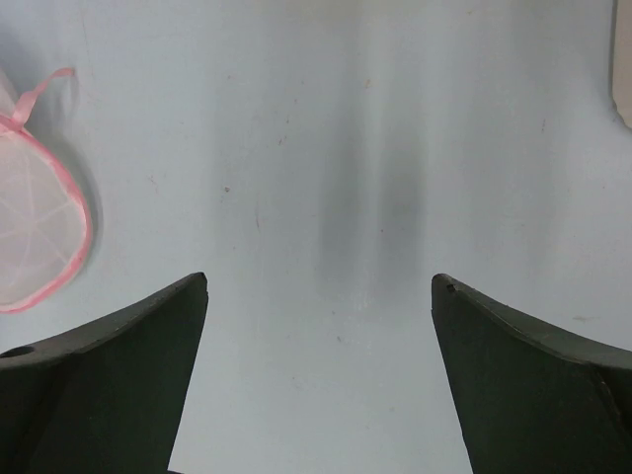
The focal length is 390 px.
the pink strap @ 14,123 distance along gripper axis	0.177 m
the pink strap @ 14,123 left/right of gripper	Left
